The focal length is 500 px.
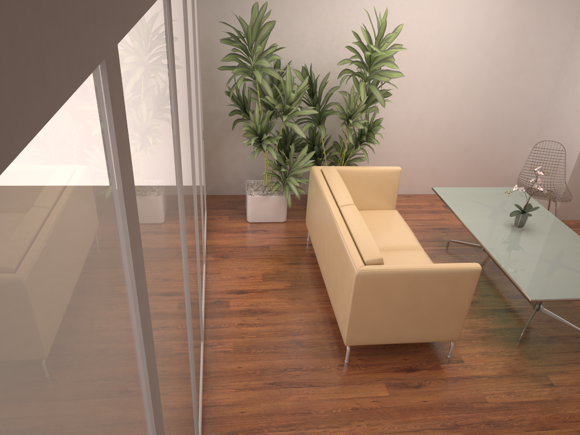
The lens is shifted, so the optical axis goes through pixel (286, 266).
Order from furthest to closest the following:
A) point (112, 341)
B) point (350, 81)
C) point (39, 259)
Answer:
point (350, 81)
point (112, 341)
point (39, 259)

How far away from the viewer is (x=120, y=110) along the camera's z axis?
71cm

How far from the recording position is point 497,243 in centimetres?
407

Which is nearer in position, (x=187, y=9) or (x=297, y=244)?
(x=187, y=9)

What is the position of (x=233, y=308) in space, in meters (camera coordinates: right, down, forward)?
(-0.43, 0.35, 4.08)

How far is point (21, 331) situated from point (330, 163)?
5215mm

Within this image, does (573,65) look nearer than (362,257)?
No

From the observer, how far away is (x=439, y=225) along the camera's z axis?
5.51m

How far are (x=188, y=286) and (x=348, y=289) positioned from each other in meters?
1.53

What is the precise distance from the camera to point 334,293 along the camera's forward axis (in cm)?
378

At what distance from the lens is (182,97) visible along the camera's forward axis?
6.91ft

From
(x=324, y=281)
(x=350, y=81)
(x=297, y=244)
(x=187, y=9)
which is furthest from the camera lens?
(x=350, y=81)

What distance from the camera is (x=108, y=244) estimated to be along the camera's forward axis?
25.4 inches

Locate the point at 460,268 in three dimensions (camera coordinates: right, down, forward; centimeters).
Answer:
(114, 1, 328)

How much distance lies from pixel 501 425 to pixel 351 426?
3.20ft

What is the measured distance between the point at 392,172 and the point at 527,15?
2332mm

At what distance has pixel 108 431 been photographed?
622 mm

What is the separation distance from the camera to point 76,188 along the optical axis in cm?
51

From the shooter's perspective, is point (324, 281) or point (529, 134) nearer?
point (324, 281)

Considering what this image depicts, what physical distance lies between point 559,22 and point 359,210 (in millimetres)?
2999

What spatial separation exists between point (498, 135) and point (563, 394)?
3468 millimetres

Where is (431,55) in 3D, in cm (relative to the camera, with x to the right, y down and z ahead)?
(153, -223, 528)

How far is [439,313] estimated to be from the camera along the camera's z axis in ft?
11.3
